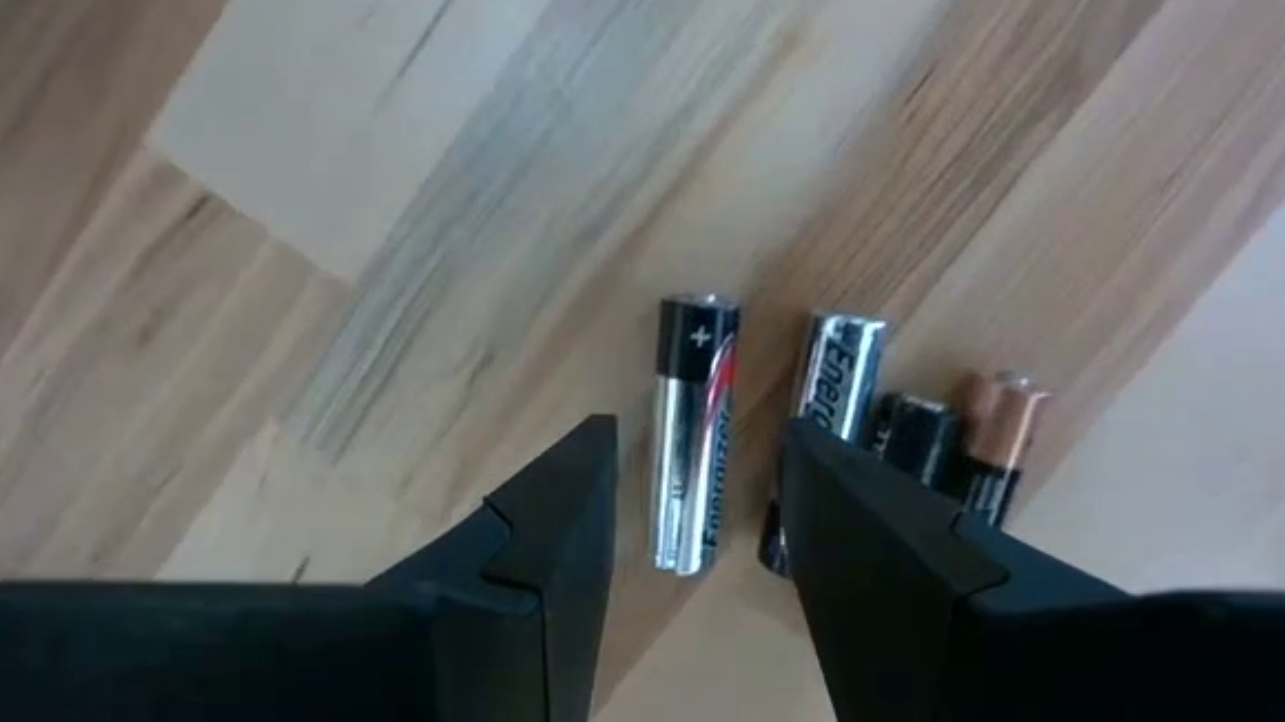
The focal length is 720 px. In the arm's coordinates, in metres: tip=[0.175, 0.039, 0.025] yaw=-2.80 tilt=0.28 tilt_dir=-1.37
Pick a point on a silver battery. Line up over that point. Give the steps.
Silver battery: pixel (698, 368)
Where the gripper would land: (690, 432)
Offset right in the image ≈ 0.001 m
Offset up in the image ≈ 0.011 m
Image right, in the arm's axes = (cos(yaw), sin(yaw)) = (cos(-2.80), sin(-2.80)) = (-0.942, -0.335)
Image up, in the arm's axes = (-sin(yaw), cos(yaw)) = (0.335, -0.942)
Move = offset right × image right + offset up × image up = 0.001 × (-0.942, -0.335) + 0.011 × (0.335, -0.942) = (0.003, -0.011) m
Goal = tip + move = (0.175, 0.039) + (0.003, -0.011) = (0.178, 0.028) m
Distance to move = √(0.003² + (-0.011)²) = 0.011 m
Lined up already (within 0.02 m)? 0.011 < 0.02, so yes
